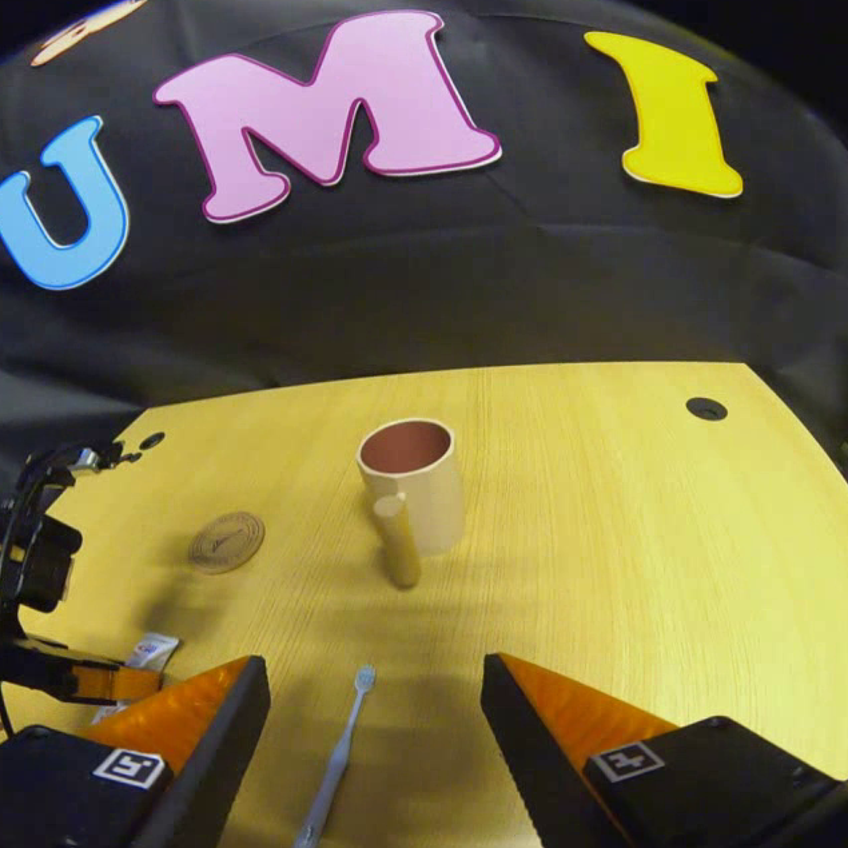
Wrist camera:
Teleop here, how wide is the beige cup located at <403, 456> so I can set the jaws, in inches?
2.6

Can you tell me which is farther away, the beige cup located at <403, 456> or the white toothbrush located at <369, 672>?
beige cup

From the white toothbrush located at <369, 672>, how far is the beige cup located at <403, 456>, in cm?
20.0

